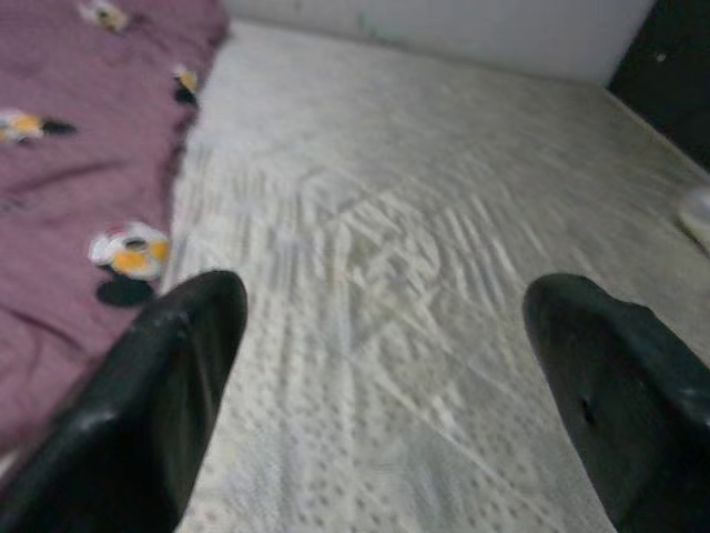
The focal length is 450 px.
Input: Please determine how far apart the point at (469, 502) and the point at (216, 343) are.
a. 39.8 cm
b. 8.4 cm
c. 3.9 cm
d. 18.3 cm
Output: a
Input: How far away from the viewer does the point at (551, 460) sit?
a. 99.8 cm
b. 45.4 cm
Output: b
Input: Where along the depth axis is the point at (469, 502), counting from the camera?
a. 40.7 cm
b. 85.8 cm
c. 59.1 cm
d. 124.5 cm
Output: a
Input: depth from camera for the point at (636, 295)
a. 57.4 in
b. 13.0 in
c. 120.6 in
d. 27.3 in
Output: d
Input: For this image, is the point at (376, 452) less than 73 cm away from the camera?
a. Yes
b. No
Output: a
